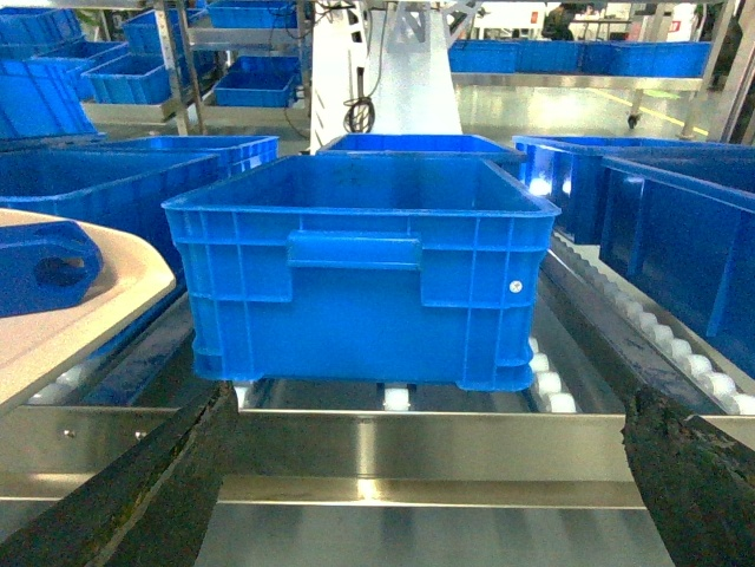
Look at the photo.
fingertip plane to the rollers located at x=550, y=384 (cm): 25.1
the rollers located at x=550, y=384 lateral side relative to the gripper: right
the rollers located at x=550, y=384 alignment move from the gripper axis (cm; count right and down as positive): 13.6, 21.4
